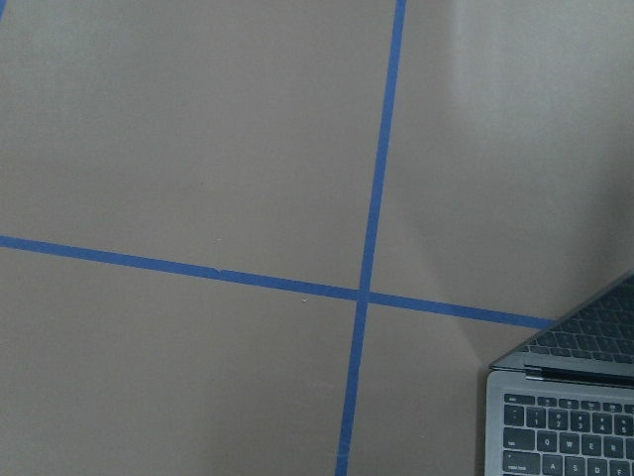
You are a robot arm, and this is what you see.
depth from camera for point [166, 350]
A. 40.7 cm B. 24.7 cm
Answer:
A.
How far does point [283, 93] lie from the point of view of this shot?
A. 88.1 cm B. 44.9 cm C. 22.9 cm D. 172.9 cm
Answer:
B.
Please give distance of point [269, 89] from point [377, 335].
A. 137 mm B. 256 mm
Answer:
B.
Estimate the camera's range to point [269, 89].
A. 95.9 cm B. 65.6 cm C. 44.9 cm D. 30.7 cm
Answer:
C.
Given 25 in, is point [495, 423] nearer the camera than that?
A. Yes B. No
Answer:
A.
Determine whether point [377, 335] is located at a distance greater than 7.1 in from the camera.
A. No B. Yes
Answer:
B.
